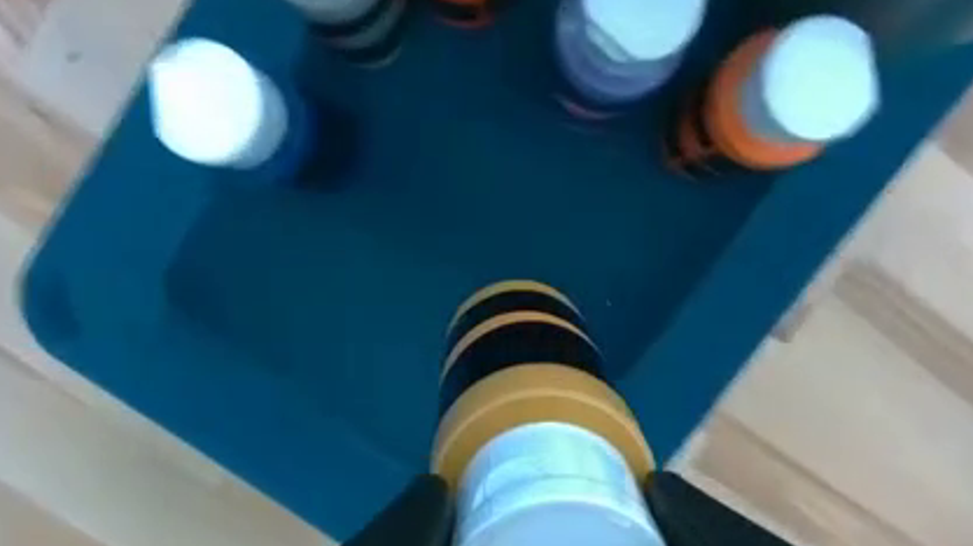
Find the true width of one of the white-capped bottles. Best guess: 25 millimetres.
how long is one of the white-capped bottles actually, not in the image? around 41 millimetres
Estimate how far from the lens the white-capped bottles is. 173 millimetres or so.
